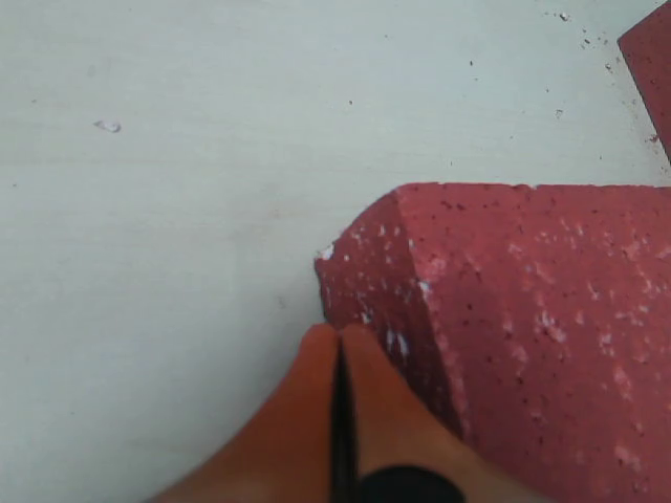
the spot at pixel (237,97) z distance from camera = 168 millimeters
far object the spot at pixel (89,412) vs the spot at pixel (346,19) = The spot at pixel (346,19)
sensor-to-spot at pixel (304,361) distance = 97 millimeters
sensor-to-spot at pixel (468,140) distance = 211 millimeters
